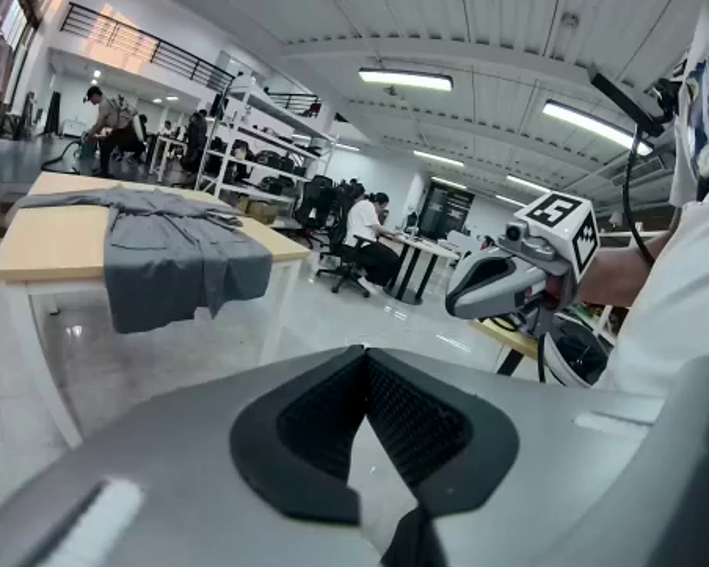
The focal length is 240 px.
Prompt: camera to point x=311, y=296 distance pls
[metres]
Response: 2.313 m from the camera.

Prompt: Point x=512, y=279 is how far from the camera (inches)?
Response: Roughly 8.4 in.

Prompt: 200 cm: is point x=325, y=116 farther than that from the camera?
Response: Yes.

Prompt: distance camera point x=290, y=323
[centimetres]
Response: The depth is 181.9 cm.

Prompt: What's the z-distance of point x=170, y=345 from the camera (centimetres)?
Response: Somewhere near 114.0 cm.

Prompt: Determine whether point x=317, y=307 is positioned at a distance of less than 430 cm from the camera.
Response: Yes.

